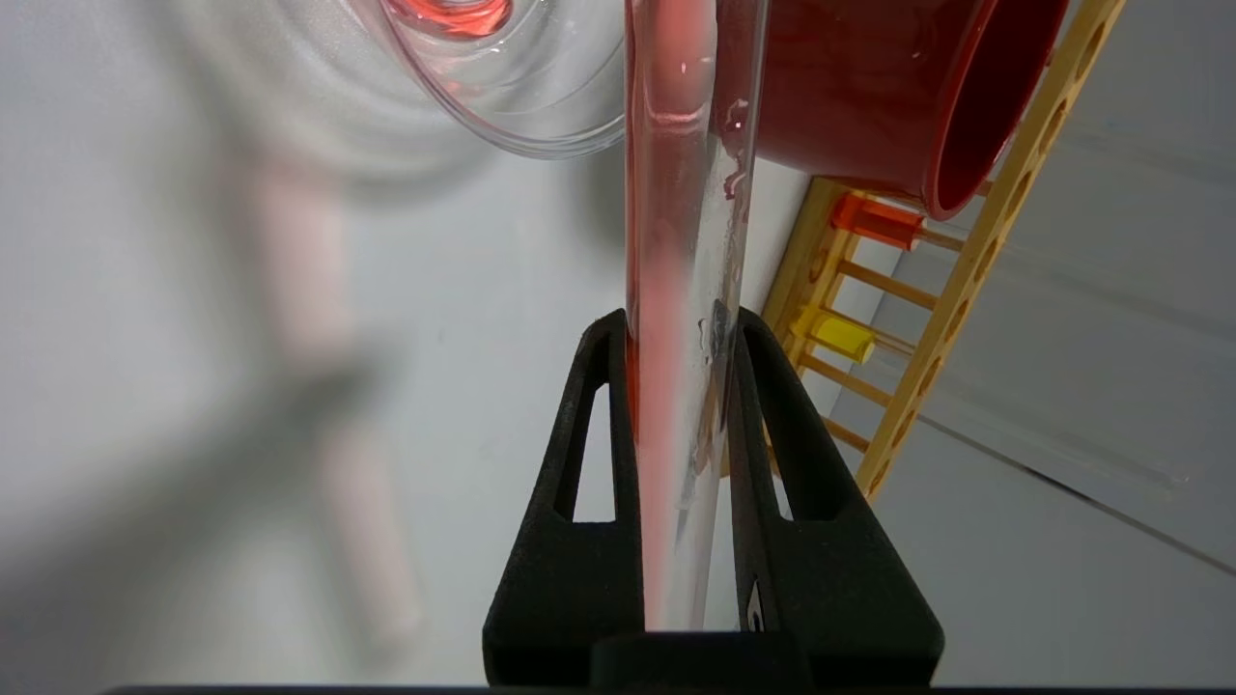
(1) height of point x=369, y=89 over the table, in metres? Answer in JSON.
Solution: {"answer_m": 0.000}
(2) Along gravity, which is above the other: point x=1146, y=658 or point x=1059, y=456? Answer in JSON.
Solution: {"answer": "point x=1146, y=658"}
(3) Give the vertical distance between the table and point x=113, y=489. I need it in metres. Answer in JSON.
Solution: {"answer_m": 0.000}
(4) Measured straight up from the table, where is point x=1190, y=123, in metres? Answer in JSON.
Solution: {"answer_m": 0.141}
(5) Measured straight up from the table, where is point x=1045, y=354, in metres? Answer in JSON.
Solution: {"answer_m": 0.135}
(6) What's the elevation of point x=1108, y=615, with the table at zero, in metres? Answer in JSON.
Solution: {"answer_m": 0.245}
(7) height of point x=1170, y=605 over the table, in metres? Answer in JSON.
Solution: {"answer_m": 0.267}
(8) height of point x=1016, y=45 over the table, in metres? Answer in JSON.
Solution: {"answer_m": 0.087}
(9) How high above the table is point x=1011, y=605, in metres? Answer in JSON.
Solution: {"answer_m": 0.197}
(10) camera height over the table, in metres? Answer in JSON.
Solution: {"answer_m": 0.131}
